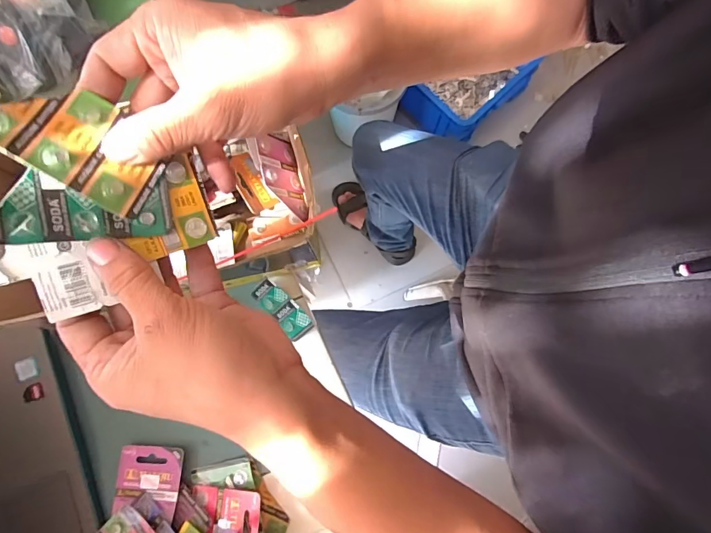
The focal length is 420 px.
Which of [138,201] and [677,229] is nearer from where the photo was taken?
[677,229]

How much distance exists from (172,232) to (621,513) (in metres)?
0.268

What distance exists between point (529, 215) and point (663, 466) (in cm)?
16.4

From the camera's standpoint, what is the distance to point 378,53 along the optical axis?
0.750ft

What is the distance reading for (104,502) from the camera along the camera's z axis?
0.319m

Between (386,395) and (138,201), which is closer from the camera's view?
(138,201)

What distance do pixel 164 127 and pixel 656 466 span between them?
271 millimetres

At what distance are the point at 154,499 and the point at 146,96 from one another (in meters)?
0.292

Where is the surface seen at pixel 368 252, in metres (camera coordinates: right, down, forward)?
(0.034, -0.036, 1.098)

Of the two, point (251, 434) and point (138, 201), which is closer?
point (251, 434)

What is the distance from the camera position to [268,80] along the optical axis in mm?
196

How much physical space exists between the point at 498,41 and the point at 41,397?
43.2 cm

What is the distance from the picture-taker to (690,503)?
0.178 metres

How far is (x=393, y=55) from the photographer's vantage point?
236 mm

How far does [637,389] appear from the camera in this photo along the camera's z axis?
0.649 feet

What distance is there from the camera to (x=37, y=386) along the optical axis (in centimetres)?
33.6

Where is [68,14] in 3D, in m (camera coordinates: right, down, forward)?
(-0.251, -0.221, 0.362)

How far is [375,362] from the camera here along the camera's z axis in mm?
537

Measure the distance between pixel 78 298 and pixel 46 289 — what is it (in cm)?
1.4

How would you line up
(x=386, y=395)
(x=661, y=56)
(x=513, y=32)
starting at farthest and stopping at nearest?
(x=386, y=395), (x=513, y=32), (x=661, y=56)

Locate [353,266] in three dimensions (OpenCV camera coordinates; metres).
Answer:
(-0.005, 0.000, 1.100)

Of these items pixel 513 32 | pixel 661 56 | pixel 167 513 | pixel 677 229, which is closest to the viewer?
pixel 677 229

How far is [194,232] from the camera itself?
0.234 meters
